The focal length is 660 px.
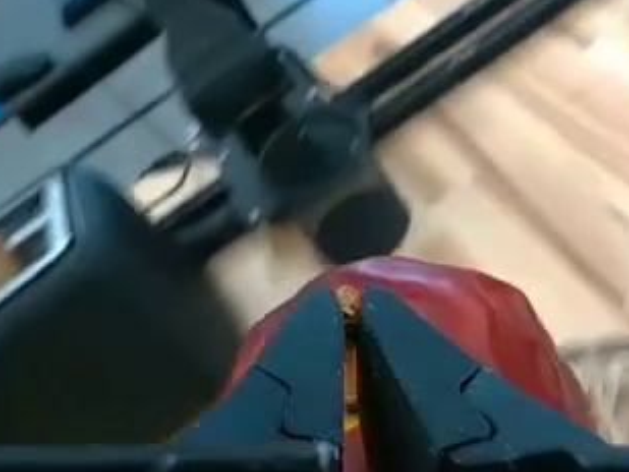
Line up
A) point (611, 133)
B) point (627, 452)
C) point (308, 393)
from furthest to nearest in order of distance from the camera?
point (611, 133), point (308, 393), point (627, 452)

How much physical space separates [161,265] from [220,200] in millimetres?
209

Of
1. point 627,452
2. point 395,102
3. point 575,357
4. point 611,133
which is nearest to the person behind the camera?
point 627,452

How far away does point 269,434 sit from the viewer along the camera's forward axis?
0.061 meters

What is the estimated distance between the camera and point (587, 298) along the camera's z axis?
16.44 inches

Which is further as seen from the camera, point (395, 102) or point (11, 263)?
point (395, 102)

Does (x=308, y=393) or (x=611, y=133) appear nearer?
(x=308, y=393)

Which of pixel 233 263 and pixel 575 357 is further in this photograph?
pixel 233 263

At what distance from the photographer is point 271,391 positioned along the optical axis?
2.76 inches

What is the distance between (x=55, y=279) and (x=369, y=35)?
466mm

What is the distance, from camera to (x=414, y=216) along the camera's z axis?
20.70 inches

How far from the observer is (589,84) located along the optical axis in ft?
1.738

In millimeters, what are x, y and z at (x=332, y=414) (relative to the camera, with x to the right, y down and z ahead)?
(2, 17, 66)

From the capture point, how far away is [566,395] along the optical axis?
0.118 metres

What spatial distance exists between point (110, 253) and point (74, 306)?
0.038m

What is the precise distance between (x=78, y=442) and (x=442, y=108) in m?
0.402

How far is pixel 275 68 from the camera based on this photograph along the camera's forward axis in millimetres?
537

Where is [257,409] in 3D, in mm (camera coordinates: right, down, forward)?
(-6, 17, 66)

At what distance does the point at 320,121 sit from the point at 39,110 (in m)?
0.540

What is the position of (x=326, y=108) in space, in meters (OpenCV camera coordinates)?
(0.010, -0.114, 0.583)

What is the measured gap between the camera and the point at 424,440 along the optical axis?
71 mm

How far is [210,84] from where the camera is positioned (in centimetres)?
51.7

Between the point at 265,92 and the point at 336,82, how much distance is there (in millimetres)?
170
